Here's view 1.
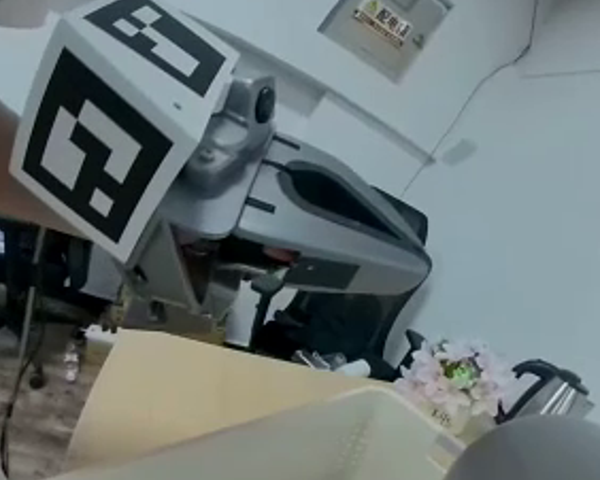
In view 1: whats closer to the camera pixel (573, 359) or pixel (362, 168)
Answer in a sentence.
Between pixel (573, 359) and pixel (362, 168), the one more in the foreground is pixel (573, 359).
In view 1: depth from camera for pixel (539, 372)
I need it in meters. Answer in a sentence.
The z-distance from the camera to pixel (539, 372) is 0.494 m.
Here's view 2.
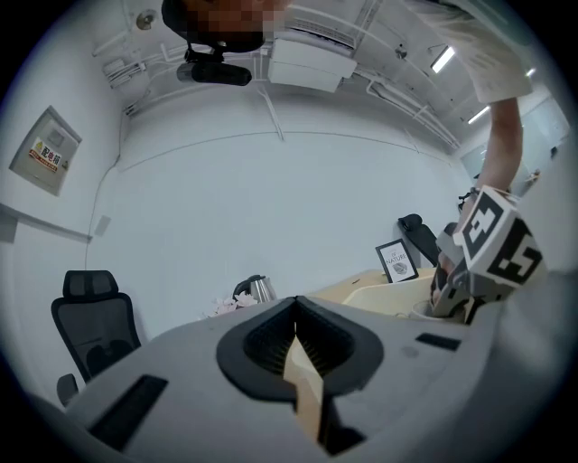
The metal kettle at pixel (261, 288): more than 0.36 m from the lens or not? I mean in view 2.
Yep.
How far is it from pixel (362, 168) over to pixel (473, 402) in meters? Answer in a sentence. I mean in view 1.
The distance of pixel (362, 168) from pixel (473, 402) is about 1.400 m.
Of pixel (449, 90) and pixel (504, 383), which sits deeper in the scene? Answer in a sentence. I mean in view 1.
Of the two, pixel (449, 90) and pixel (504, 383), the farther is pixel (449, 90).
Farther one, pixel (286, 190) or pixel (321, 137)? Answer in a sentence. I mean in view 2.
Ranking pixel (286, 190) and pixel (321, 137) by depth, the farther comes out as pixel (321, 137).
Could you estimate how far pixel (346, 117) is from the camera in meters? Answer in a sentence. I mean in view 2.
The scene depth at pixel (346, 117) is 1.339 m.
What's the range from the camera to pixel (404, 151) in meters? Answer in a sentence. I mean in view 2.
From the lens, pixel (404, 151) is about 1.474 m away.
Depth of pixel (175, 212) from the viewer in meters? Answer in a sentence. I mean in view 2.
The camera's distance to pixel (175, 212) comes out to 0.754 m.
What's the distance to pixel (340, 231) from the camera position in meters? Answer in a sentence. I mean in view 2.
The distance from the camera to pixel (340, 231) is 0.957 m.
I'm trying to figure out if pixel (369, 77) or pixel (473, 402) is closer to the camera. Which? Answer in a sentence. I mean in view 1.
Depth-wise, of pixel (369, 77) and pixel (473, 402), the nearer is pixel (473, 402).
